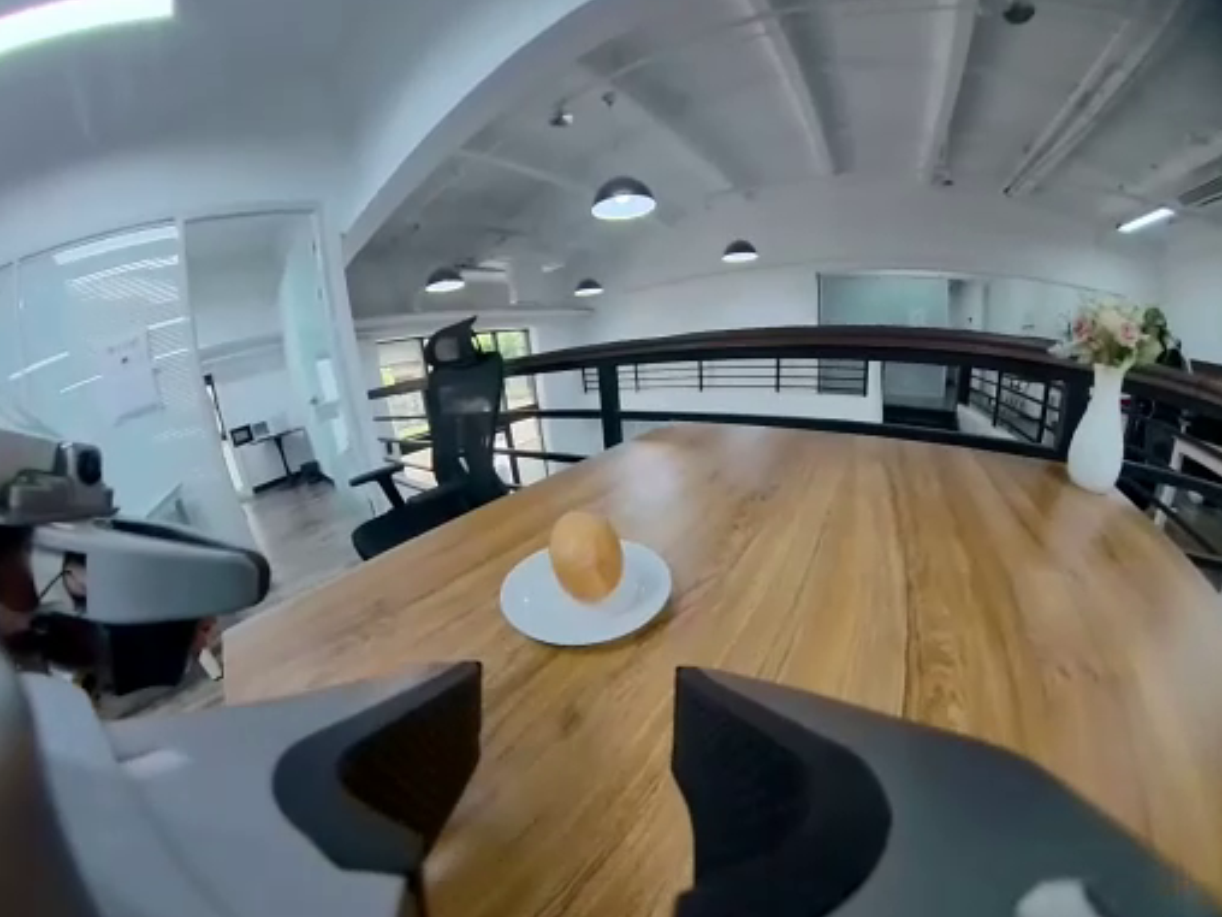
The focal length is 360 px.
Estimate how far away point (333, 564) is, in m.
2.338
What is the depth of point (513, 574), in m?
0.347
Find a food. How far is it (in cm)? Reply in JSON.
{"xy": [585, 554], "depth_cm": 28.1}
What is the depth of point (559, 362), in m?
1.255
